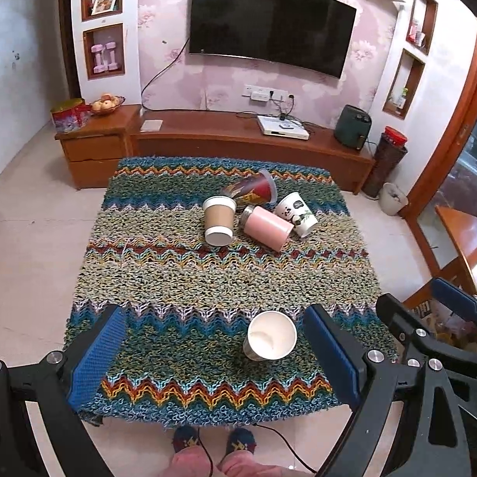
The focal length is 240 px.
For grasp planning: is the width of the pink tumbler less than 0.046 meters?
no
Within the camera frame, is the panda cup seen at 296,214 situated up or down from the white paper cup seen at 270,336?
up
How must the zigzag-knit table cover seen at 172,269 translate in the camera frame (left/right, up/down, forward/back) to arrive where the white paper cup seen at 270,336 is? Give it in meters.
right by 0.160 meters, then down by 0.081 meters, then back by 0.139 meters
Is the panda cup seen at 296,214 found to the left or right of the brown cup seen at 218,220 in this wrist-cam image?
right
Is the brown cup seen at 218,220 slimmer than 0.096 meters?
yes
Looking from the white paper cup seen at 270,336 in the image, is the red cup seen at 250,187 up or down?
up
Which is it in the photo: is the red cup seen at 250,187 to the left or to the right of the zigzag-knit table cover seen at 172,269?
right
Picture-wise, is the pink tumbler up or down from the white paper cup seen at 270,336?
up
